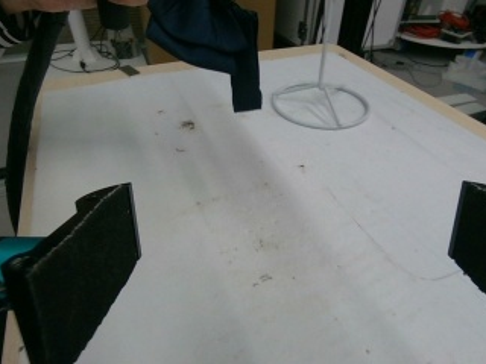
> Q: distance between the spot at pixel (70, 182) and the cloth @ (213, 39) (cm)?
approx. 23.7 centimetres
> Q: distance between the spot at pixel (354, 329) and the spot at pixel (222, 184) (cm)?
approx. 17.8 centimetres
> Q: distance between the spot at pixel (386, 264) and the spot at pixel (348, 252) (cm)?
approx. 3.0 centimetres
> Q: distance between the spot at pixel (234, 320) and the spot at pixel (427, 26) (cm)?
approx. 324.5 centimetres
